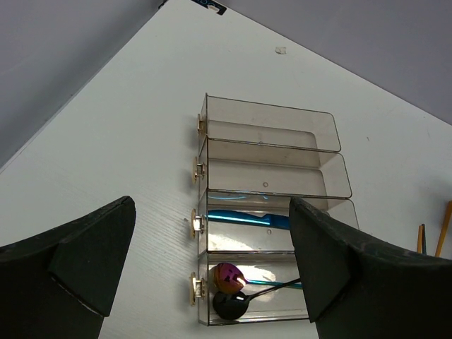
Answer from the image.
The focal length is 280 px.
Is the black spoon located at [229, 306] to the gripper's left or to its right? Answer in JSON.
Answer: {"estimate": "right"}
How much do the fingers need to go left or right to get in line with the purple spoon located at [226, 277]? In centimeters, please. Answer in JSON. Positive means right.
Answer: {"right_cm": 1.2}
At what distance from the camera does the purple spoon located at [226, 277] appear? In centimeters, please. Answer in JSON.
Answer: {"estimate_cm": 35.3}
